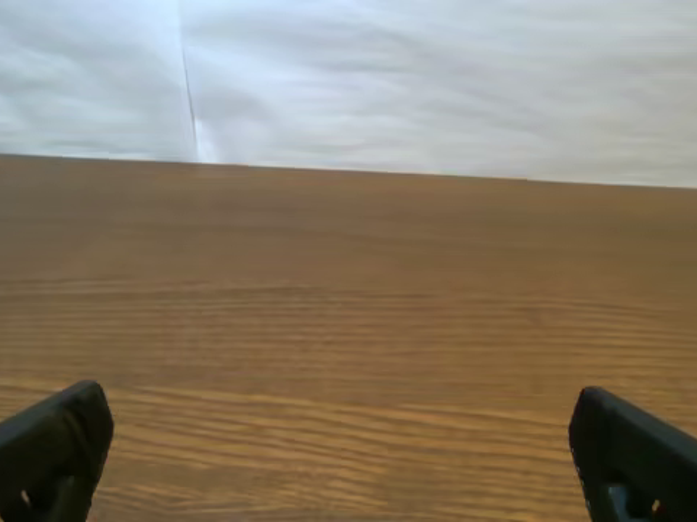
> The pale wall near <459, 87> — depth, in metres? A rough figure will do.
0.57 metres or so.
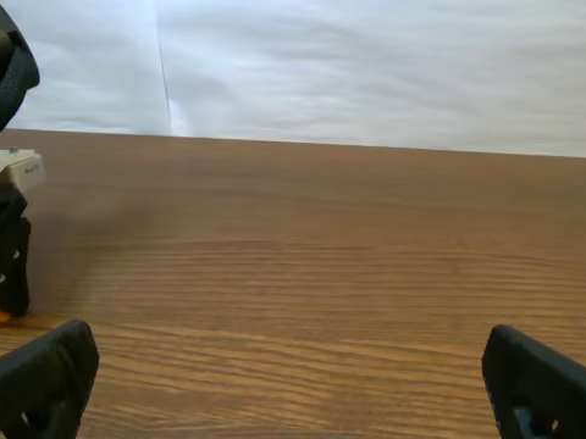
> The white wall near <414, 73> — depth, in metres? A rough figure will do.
0.57 metres or so.
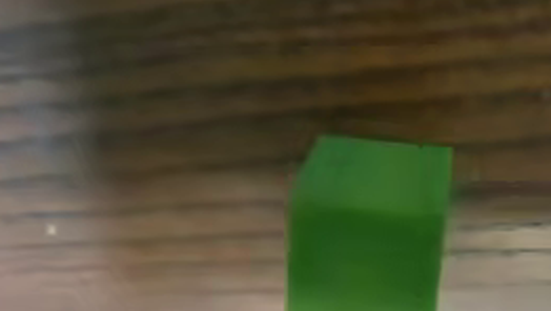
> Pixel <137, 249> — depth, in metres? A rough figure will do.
0.15 metres or so.
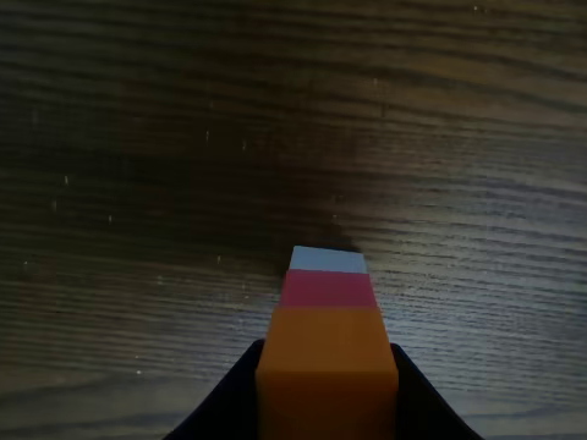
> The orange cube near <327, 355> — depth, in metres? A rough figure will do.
0.08 metres or so.
